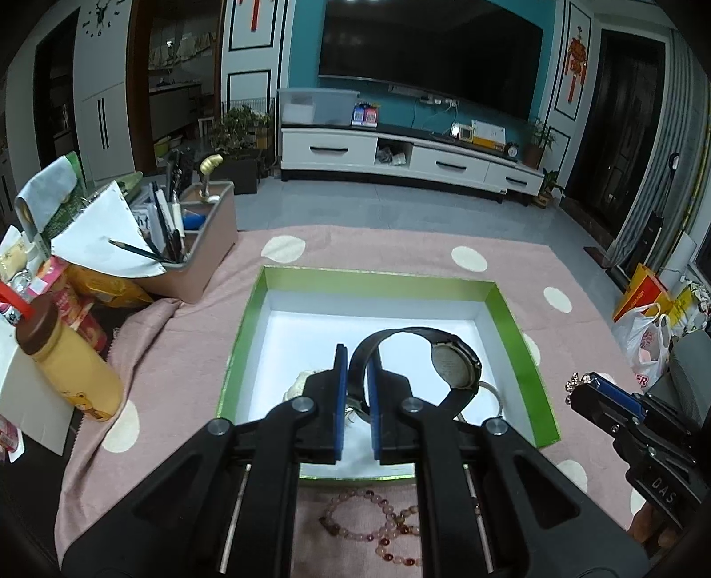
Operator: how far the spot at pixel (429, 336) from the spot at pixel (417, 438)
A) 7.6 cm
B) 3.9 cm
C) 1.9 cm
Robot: A) 7.6 cm
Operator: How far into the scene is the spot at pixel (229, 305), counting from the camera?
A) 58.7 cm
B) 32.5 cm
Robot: B) 32.5 cm
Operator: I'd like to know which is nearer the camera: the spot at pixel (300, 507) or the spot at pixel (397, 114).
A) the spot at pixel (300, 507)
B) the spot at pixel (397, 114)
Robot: A) the spot at pixel (300, 507)
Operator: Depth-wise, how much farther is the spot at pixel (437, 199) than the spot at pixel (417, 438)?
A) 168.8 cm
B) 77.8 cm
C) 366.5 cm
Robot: A) 168.8 cm
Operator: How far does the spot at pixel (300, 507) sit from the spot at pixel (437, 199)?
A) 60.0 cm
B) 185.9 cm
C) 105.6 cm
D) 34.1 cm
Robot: B) 185.9 cm
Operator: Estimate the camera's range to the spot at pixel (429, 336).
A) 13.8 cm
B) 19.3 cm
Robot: A) 13.8 cm
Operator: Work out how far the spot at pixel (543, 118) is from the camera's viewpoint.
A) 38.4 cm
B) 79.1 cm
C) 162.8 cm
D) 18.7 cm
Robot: C) 162.8 cm
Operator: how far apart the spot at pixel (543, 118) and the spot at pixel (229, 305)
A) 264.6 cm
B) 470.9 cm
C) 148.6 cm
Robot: A) 264.6 cm
